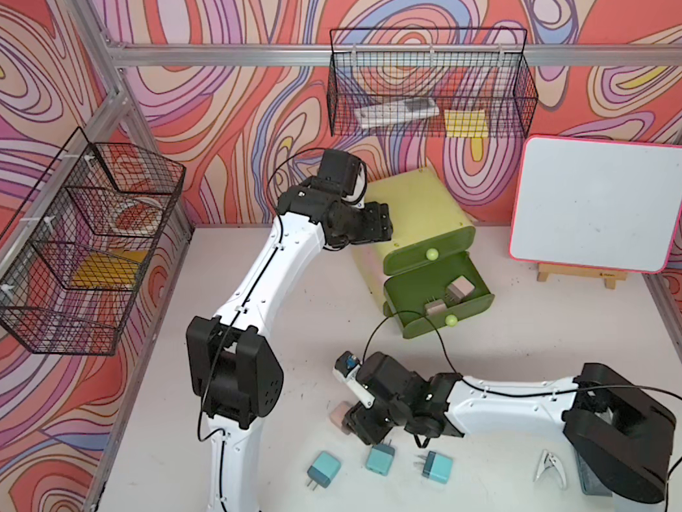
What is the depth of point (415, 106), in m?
0.90
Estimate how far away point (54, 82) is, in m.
0.79
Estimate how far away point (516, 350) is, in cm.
99.2
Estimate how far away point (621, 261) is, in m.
1.06
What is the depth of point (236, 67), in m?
0.95
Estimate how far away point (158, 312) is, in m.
1.11
